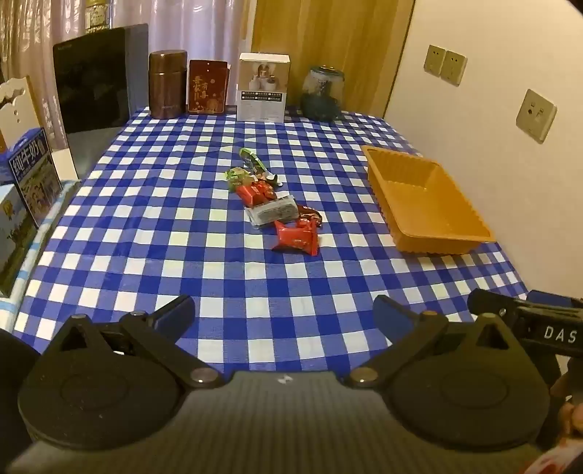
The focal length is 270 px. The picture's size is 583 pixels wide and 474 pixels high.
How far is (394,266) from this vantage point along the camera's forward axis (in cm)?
39.0

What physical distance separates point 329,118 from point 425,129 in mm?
299

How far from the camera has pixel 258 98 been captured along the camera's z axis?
673mm

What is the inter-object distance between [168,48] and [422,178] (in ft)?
5.065

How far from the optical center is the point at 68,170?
2.851ft

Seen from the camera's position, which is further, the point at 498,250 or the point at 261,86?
the point at 261,86

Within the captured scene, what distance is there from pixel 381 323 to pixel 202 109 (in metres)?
0.754

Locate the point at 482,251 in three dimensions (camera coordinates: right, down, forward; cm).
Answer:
(40.6, 4.2, 44.3)

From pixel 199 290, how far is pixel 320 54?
0.775m

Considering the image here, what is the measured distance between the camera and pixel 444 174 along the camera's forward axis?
525 mm

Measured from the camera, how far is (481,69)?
44.2 centimetres

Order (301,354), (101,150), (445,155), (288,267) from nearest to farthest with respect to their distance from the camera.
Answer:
(301,354) → (288,267) → (445,155) → (101,150)

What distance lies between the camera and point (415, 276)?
1.240 ft

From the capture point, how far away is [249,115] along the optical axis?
0.708 meters

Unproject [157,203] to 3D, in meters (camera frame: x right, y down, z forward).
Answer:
(-0.212, -0.045, 0.425)

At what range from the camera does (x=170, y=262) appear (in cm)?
34.4

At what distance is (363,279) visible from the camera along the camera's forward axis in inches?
14.43

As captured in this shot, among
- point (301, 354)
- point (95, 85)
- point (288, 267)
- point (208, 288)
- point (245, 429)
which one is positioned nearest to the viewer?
point (245, 429)

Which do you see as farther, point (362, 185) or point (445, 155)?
point (445, 155)

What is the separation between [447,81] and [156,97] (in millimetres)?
810

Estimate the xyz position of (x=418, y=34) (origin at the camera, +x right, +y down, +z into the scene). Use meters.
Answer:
(0.440, -0.635, 0.632)

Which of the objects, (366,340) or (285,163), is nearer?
(366,340)

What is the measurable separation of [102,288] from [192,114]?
0.593 m
